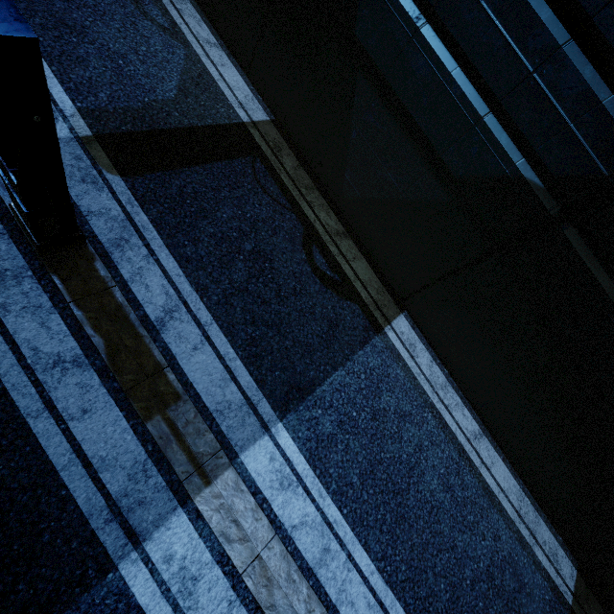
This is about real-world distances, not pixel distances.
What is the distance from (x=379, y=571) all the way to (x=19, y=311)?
18.6ft

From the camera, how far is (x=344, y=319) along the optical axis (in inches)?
223

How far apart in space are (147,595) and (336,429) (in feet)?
9.36

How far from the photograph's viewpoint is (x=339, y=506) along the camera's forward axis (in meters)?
4.38

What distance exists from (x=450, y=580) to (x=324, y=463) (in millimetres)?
2827

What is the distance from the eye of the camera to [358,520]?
14.6 feet

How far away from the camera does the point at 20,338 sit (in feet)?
11.0

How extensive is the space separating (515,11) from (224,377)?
5625 millimetres

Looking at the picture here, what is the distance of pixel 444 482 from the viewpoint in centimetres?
544

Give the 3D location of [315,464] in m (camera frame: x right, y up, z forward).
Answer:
(0.12, -2.27, 4.42)

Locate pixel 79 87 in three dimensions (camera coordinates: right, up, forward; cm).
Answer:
(-352, 339, 475)

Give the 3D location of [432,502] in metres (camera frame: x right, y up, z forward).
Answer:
(2.11, -3.28, 5.16)

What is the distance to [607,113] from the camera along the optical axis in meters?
3.35

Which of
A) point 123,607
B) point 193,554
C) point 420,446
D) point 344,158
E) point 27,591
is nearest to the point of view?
point 27,591

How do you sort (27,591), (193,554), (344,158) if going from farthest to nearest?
(344,158)
(193,554)
(27,591)

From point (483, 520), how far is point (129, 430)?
6.12m

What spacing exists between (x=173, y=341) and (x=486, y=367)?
219 inches

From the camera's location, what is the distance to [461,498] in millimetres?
5500

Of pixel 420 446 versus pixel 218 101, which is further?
pixel 218 101

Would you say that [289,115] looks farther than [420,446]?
Yes

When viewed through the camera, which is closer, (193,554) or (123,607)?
(123,607)

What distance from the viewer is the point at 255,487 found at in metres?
3.96

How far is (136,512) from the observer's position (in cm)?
329
